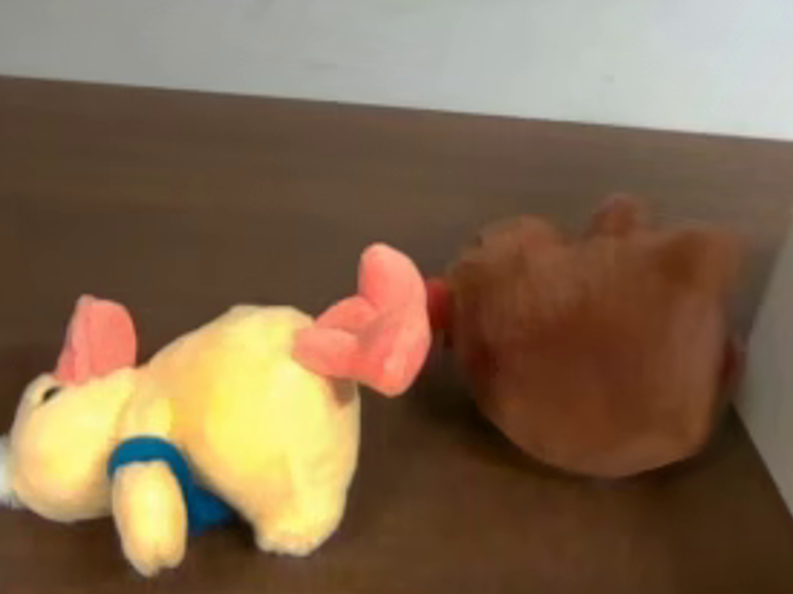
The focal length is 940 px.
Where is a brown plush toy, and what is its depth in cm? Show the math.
Location: (581, 324)
Endpoints: (583, 235), (583, 474)
Span in the image = 474 − 235 = 239 px
Physical span ≈ 8.7 cm
Distance = focal length × physical span / span in the image = 940 × 8.7 / 239 = 34.2 cm
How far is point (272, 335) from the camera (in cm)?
29.5
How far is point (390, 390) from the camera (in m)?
0.289
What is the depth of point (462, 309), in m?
0.353
